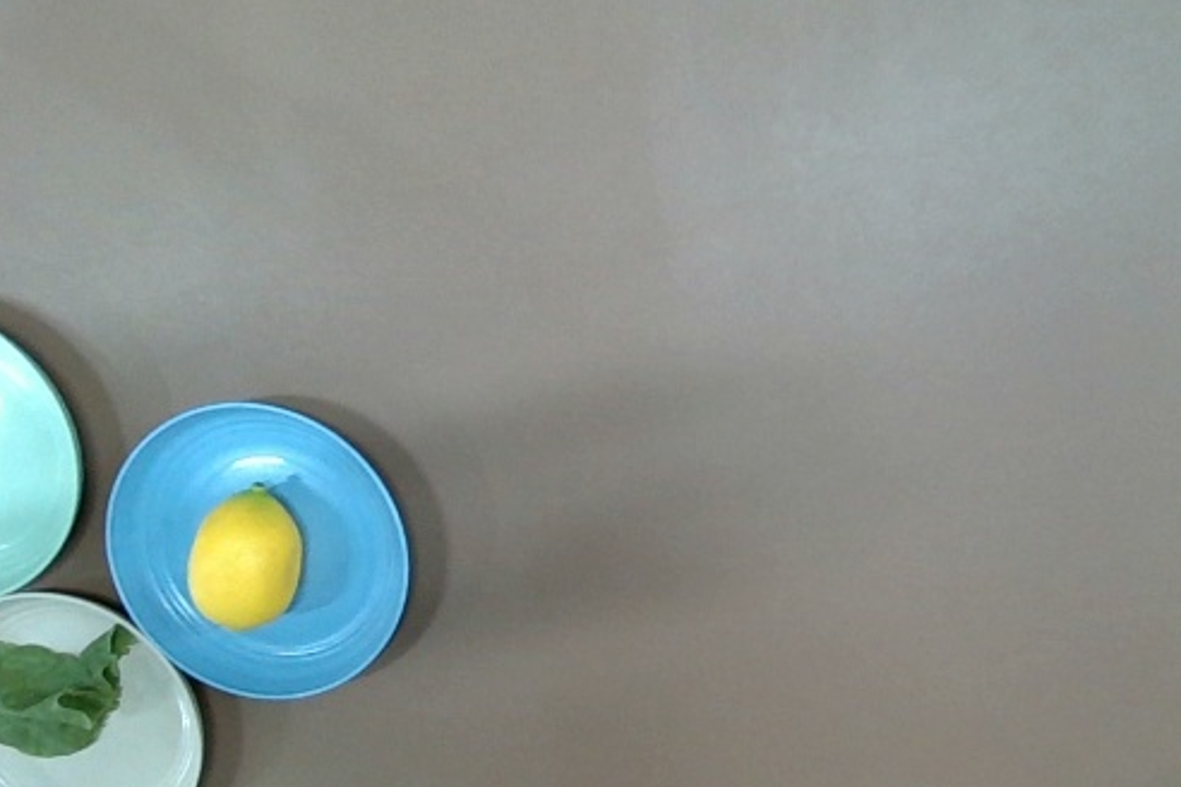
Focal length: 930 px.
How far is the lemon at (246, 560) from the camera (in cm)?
58.1
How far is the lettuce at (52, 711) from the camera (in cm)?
64.5
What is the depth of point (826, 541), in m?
0.596
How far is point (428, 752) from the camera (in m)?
0.649
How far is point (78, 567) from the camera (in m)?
0.634
